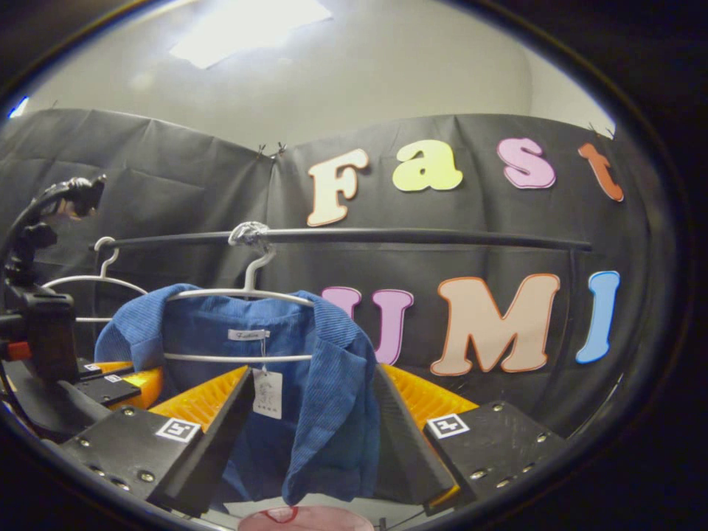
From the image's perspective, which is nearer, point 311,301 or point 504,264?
point 311,301

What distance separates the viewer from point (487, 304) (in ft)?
1.787

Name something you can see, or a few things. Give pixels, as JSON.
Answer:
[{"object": "cable", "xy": [23, 229]}]

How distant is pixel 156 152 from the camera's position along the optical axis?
1.900 feet

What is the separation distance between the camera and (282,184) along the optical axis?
1.026 metres

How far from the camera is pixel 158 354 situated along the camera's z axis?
17.0 centimetres

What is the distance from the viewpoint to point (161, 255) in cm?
59.6

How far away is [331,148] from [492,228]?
0.765 meters

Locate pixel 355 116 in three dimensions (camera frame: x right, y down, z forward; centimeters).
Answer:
(5.6, -92.6, 104.6)

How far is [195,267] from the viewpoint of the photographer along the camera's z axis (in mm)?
695

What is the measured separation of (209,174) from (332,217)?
580 millimetres

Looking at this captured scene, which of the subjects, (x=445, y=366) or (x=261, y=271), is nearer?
(x=445, y=366)

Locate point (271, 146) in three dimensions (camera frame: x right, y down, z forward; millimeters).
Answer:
(-458, -818, 1171)

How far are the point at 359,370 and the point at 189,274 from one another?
2.310 feet

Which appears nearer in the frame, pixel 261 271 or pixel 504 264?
pixel 504 264

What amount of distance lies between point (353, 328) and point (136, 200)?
2.808 ft

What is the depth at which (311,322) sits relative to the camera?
0.306m

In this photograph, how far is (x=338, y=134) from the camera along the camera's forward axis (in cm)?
93.9
